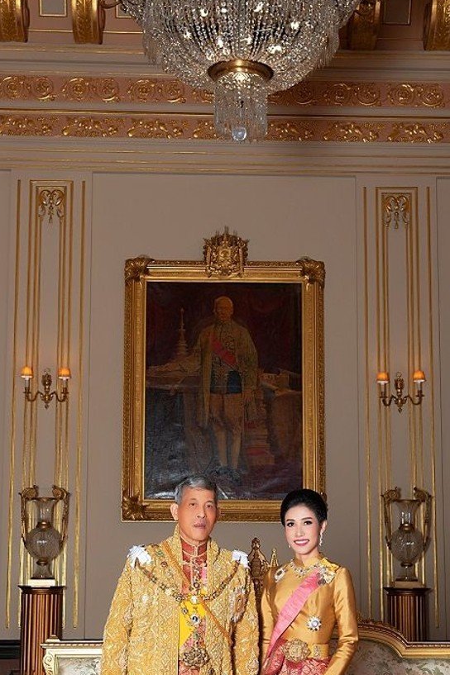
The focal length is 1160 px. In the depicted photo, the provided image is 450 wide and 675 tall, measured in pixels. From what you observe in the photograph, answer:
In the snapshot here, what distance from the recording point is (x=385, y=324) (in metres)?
9.75

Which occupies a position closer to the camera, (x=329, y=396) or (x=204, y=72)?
(x=204, y=72)

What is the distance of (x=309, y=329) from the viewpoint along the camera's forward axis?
969cm

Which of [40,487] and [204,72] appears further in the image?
[40,487]

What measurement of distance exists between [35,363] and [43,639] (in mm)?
2318

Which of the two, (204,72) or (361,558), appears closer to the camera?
(204,72)

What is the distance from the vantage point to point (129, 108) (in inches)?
395

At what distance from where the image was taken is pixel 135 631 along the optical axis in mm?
4252

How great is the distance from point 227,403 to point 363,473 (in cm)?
127

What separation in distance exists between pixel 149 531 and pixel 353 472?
5.73ft

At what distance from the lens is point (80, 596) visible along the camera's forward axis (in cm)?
918

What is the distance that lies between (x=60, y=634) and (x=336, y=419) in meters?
2.84

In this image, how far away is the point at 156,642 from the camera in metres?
4.20

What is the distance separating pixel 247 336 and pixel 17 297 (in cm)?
195

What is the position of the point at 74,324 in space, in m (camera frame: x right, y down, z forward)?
(-1.26, -0.11, 9.67)

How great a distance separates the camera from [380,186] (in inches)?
395

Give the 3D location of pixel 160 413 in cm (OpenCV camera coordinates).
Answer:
(-54, 63, 951)

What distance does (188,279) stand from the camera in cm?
979

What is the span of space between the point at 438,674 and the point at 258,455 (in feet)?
13.8

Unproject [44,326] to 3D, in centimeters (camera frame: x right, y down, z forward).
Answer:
(-150, -9, 965)

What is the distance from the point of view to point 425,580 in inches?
366
